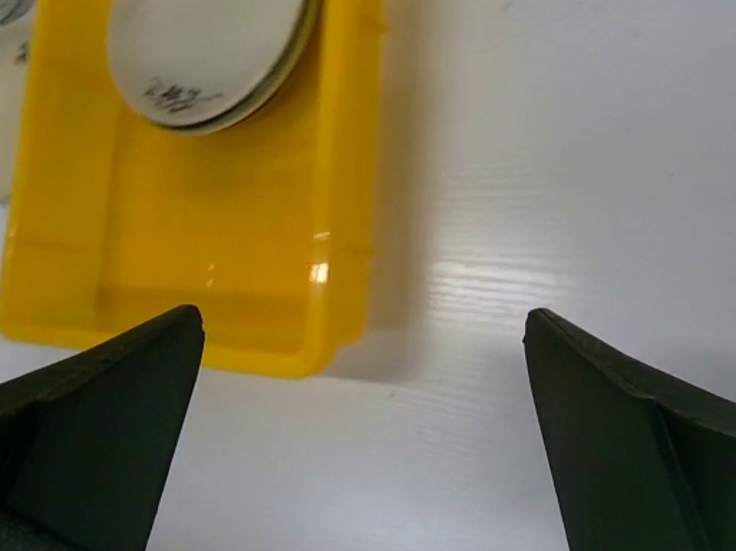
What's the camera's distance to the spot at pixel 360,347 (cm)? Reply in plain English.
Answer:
Seen from the camera, the spot at pixel 360,347 lies at a depth of 30.5 cm.
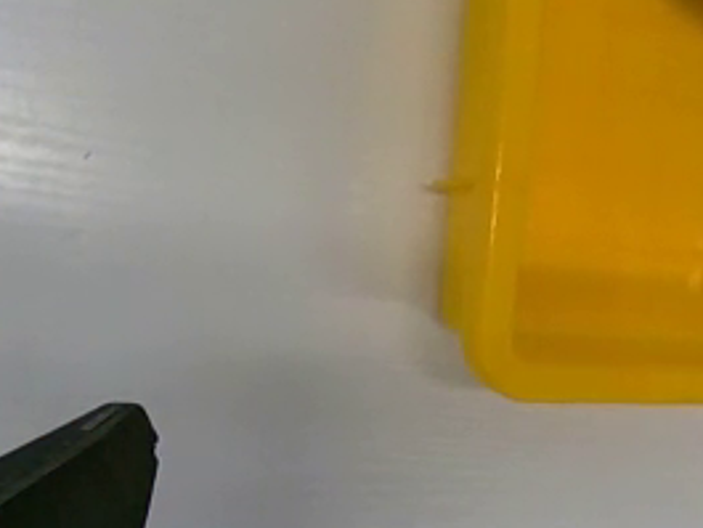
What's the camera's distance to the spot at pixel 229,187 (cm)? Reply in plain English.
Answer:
Seen from the camera, the spot at pixel 229,187 lies at a depth of 32.8 cm.
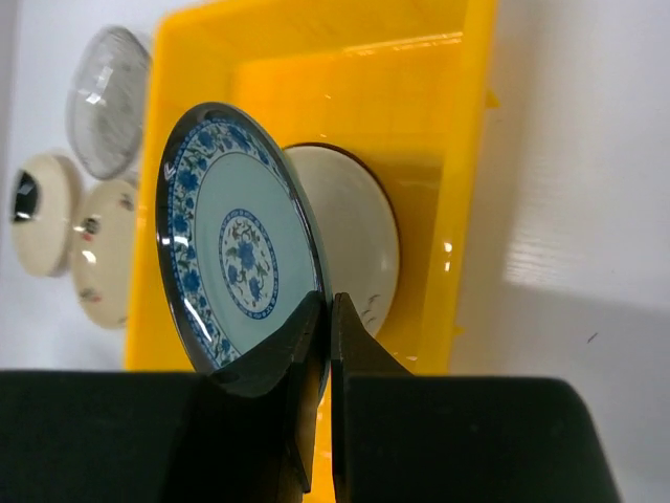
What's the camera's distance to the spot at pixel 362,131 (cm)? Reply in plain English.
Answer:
Seen from the camera, the spot at pixel 362,131 lies at a depth of 27.5 cm.
